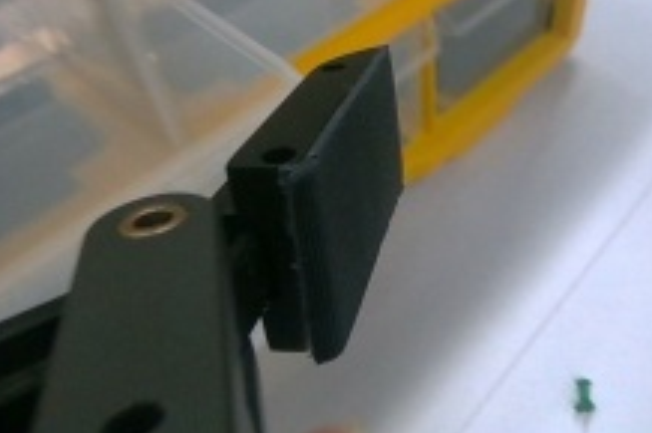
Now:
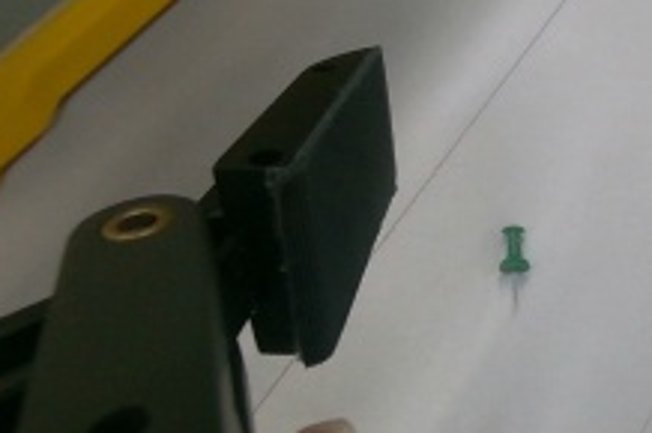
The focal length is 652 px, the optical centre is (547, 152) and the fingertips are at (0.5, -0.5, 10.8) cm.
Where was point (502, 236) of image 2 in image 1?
[576, 385]
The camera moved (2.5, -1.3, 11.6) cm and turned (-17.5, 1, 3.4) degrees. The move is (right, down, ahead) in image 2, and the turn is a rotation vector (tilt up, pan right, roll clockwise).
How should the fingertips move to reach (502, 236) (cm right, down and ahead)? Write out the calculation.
Match in image 1: (576, 385)
Lens distortion: small
Without the rotation = (576, 385) rotated by (17.5, -1, -3.4) degrees = (570, 175)
Shift in x = 570 − 502 = 68 px
Pixels from centre = 570 − 547 = 23 px
Depth = (focal length × move right − pixels from centre × move ahead) ÷ shift = (652 × 2.5 − 23 × 11.6) ÷ 68 = (1630 − 266.8) ÷ 68 = 1363.2 ÷ 68 = 20.0 cm
Right of the camera = (x − centre x) × depth ÷ focal length = (502 − 547) × 20.0 ÷ 652 = -1.4 cm
Down from the camera = (y − centre y) × depth ÷ focal length = (236 − 152) × 20.0 ÷ 652 = 2.6 cm
From the fingertips = (right, down, depth) − fingertips = (-1.4, 2.6, 20.0) − (0.5, -0.5, 10.8) = (-1.9, 3.1, 9.2) cm
Is that point where the fingertips would close? no
